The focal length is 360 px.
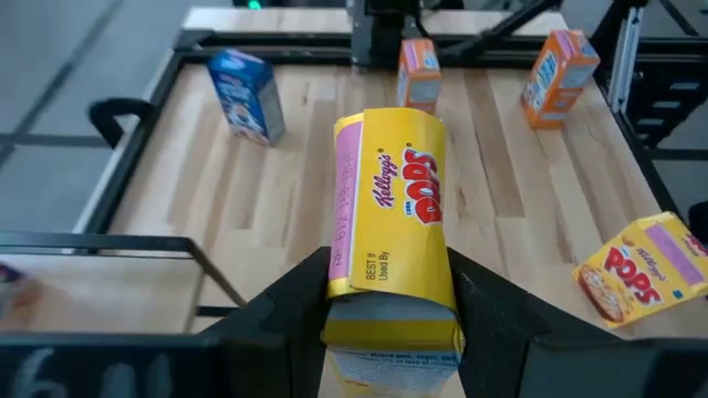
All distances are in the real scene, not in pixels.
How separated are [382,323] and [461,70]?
2.098 ft

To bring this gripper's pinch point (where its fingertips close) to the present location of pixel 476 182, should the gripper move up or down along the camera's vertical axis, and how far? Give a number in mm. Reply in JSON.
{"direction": "up", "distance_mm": 46}

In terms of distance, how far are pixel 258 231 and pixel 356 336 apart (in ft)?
1.309

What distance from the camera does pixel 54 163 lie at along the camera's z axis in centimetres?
163.8

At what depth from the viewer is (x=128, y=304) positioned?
26.0 centimetres

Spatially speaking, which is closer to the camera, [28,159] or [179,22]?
[28,159]

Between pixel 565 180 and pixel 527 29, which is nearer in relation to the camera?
pixel 565 180

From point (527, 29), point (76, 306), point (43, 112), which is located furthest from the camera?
point (43, 112)

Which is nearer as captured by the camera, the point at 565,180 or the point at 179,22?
the point at 565,180

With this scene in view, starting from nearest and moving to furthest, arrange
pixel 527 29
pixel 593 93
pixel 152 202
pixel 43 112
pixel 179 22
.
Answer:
1. pixel 152 202
2. pixel 593 93
3. pixel 527 29
4. pixel 43 112
5. pixel 179 22

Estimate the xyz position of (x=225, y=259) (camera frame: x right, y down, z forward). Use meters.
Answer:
(-0.161, 0.070, 0.440)

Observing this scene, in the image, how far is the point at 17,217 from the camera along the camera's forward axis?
58.20 inches

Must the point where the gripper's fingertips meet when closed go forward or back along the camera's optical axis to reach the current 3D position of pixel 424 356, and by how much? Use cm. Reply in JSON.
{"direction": "back", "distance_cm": 2.4}

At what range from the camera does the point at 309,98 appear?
597 millimetres

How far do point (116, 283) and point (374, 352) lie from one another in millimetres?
261

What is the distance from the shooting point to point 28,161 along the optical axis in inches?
64.73

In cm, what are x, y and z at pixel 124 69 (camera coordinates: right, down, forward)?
(-132.0, -75.8, 202.0)

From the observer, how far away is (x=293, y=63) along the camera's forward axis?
64.3cm

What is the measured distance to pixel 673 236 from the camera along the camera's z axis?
0.310 metres

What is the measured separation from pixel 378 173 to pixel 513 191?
450 mm

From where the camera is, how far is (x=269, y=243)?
1.480 feet

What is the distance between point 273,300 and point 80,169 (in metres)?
1.986

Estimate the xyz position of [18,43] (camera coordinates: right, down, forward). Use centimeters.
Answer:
(-205.5, -96.4, 216.4)

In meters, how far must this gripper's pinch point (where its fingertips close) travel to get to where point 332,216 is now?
0.366

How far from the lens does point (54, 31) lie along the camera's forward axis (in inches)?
88.04

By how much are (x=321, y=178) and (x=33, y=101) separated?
7.253 feet

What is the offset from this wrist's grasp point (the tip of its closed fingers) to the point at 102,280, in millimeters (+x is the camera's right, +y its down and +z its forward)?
(-203, 40, 160)
